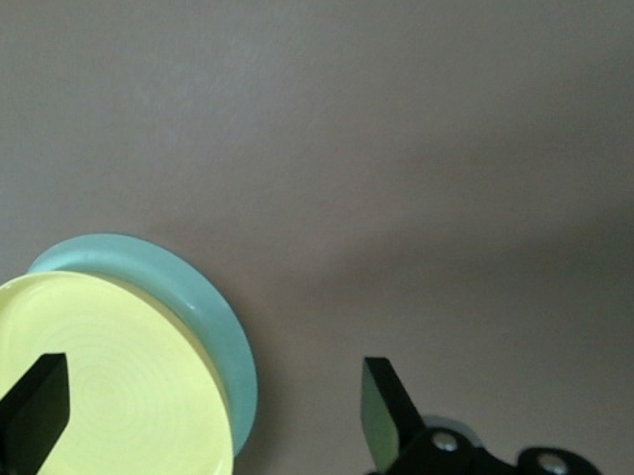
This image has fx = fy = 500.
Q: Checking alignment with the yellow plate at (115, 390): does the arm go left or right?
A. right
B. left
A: B
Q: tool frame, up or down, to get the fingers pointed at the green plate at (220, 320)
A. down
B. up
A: A
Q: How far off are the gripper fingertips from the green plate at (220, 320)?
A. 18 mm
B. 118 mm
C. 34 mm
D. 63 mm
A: B
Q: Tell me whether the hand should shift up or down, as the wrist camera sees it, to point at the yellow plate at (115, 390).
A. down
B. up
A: A
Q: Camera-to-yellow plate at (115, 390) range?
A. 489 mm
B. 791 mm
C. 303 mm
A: C
